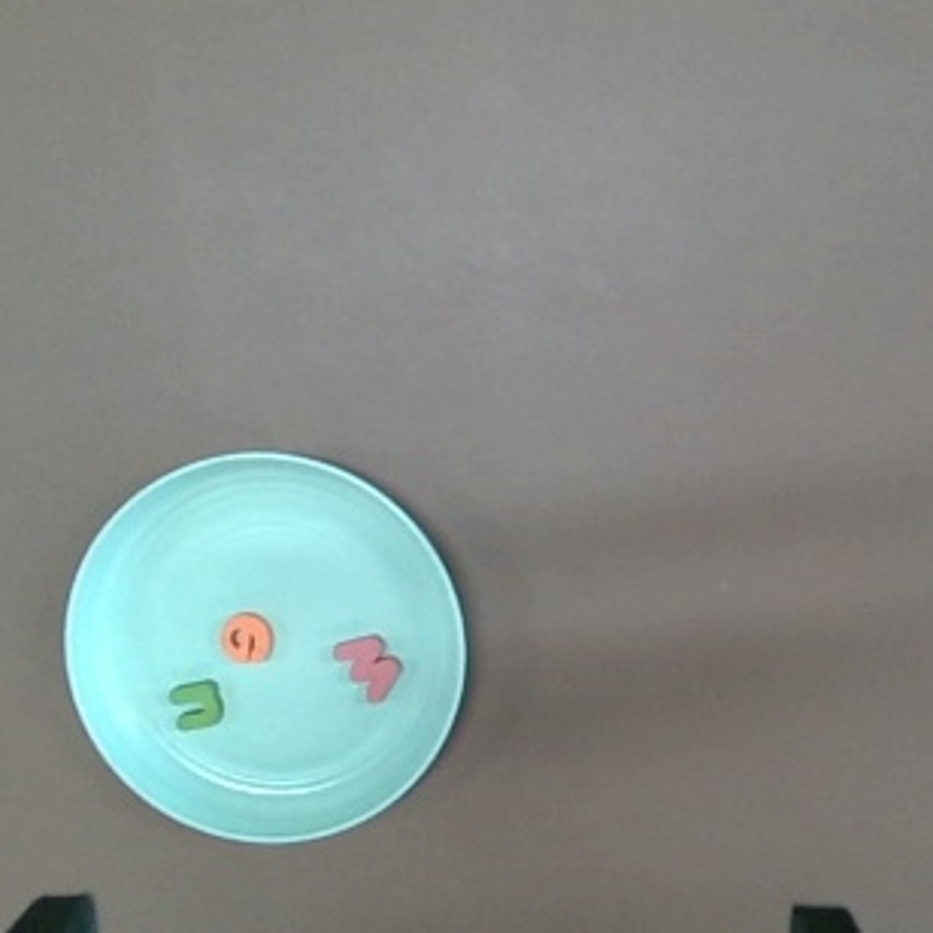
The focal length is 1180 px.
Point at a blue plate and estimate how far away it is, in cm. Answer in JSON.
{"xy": [265, 619], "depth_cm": 59.7}
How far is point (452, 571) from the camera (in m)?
0.60
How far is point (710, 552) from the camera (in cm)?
59.2
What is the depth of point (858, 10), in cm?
55.5
